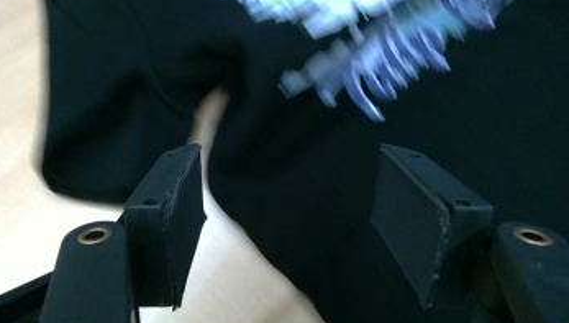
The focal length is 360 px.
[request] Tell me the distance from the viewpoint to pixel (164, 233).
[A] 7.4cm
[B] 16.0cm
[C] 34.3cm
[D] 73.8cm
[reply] [A]
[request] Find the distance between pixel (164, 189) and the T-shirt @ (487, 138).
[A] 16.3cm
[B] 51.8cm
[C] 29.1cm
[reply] [A]
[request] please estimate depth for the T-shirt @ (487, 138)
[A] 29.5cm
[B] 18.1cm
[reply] [B]
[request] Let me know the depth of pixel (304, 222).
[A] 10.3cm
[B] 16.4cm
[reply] [B]
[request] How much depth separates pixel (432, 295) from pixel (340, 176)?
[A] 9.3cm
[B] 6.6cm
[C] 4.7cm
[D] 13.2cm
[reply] [A]
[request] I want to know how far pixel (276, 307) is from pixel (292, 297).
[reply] 0.8cm
